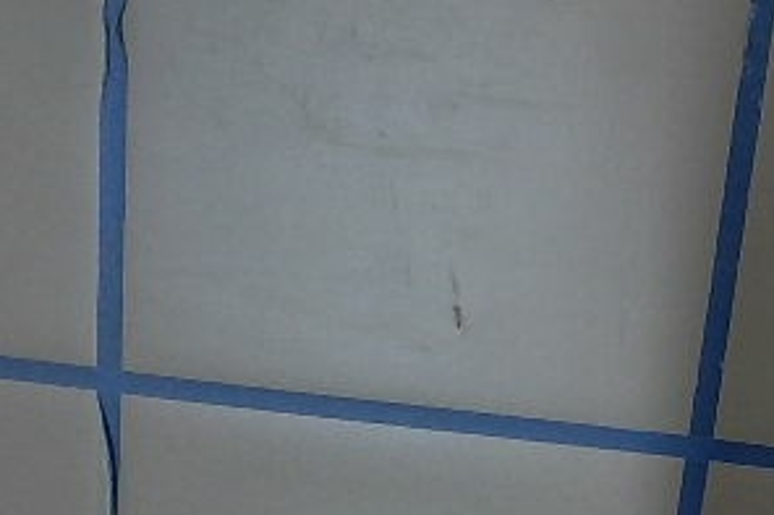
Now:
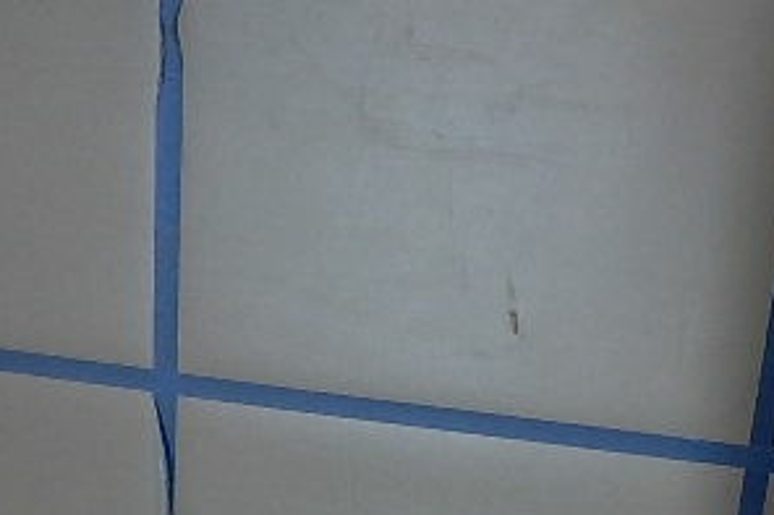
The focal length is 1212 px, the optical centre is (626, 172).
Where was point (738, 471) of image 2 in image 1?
[679, 461]
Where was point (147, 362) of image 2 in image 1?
[90, 360]
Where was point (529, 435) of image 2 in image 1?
[473, 429]
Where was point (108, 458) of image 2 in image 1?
[51, 458]
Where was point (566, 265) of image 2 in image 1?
[508, 260]
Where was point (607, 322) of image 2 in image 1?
[550, 316]
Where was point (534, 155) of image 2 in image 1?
[477, 152]
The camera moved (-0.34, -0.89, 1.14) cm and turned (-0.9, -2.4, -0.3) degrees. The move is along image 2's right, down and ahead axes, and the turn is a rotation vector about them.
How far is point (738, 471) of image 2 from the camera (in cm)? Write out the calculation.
Same point in image 1: (679, 461)
Lens distortion: small
Corrected for the turn = (679, 461) rotated by (0.9, 2.4, 0.3) degrees = (728, 442)
Parallax in y = 442 - 471 = -29 px
Pixels from centre = 442 - 172 = 270 px
Depth = (focal length * move down - pixels from centre * move ahead) / parallax = (1212 * (-0.89) - 270 * 1.14) / (-29) = (-1078.68 - 307.8) / (-29) = -1386.48 / (-29) = 47.8 cm
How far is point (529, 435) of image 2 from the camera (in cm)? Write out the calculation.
Same point in image 1: (473, 429)
Lens distortion: small
Corrected for the turn = (473, 429) rotated by (0.9, 2.4, 0.3) degrees = (523, 407)
Parallax in y = 407 - 435 = -28 px
Pixels from centre = 407 - 172 = 235 px
Depth = (focal length * move down - pixels from centre * move ahead) / parallax = (1212 * (-0.89) - 235 * 1.14) / (-28) = (-1078.68 - 267.9) / (-28) = -1346.58 / (-28) = 48.1 cm
